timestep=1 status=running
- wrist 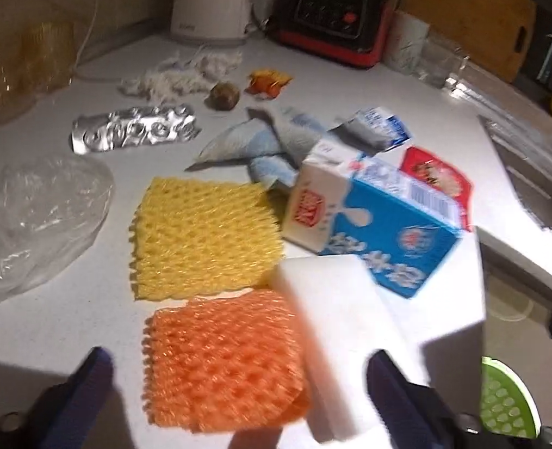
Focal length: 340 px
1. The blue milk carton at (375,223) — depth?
About 19.8 centimeters.
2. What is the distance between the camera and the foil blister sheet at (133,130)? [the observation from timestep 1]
About 28.0 centimeters.
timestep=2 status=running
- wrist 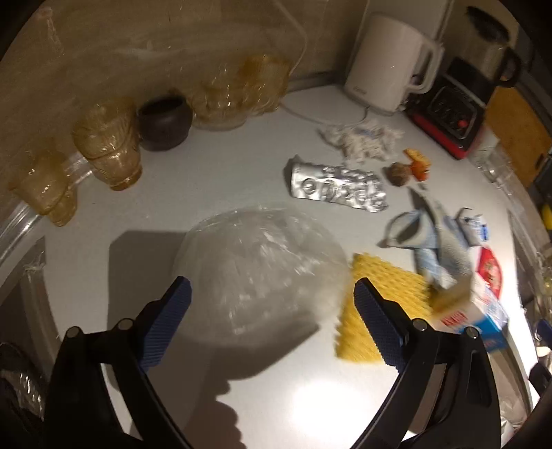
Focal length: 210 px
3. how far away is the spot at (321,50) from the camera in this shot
About 36.5 centimeters.
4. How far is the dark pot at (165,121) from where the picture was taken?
About 20.5 centimeters.
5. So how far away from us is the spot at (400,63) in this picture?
About 30.0 centimeters.
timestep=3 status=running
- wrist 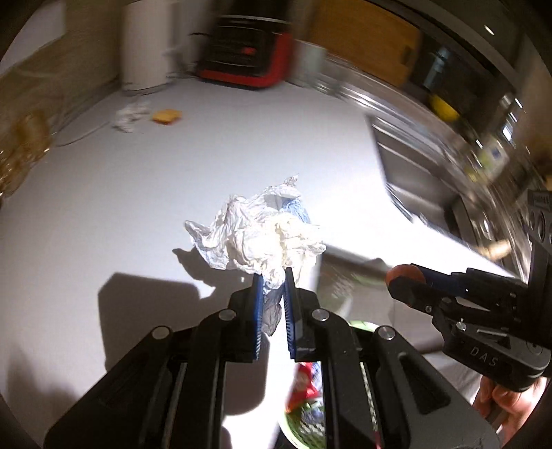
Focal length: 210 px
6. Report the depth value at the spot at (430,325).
About 19.0 centimeters.
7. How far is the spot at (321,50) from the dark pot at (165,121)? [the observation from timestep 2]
About 40.6 centimeters.
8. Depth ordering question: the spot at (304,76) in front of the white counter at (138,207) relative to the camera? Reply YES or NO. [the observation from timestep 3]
NO.
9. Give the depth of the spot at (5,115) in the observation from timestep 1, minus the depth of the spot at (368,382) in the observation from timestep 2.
15.3 centimeters.
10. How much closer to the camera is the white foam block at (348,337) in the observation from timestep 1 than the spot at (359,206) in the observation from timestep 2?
6.8 centimeters.
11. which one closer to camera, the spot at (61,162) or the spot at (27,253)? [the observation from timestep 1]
The spot at (27,253).
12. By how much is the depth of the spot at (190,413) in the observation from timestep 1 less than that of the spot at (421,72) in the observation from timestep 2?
22.8 centimeters.
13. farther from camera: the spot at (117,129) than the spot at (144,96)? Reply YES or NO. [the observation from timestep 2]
NO.
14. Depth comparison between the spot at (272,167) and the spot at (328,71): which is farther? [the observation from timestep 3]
The spot at (328,71).
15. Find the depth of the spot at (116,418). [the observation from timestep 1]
About 12.9 centimeters.
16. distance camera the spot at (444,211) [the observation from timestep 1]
About 19.0 centimeters.
